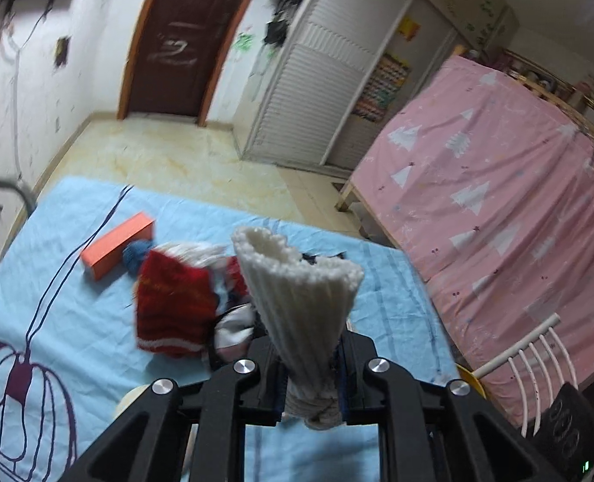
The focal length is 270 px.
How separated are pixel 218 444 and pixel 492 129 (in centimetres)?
169.9

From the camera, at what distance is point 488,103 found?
1.116 m

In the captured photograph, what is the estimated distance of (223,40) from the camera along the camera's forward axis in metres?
1.798

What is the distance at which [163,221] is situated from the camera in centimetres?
29.2

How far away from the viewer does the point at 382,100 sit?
2099 millimetres

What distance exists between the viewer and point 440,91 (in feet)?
4.504

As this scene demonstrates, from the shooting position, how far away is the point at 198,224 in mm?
312

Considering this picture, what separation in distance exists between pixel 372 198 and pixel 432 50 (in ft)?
5.537

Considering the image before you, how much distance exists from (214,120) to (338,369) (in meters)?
2.710

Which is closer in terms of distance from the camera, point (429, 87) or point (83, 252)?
point (83, 252)

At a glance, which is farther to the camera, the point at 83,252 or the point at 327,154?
the point at 327,154

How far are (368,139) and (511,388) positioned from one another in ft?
7.667

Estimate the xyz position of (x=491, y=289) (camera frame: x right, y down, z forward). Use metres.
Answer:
(0.964, 0.236, 1.048)

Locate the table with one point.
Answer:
(50, 259)

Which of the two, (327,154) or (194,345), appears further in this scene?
(327,154)

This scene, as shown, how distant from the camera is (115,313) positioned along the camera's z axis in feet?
0.625

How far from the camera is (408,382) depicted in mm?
65

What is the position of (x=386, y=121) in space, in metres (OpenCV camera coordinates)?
(0.847, -1.163, 2.285)
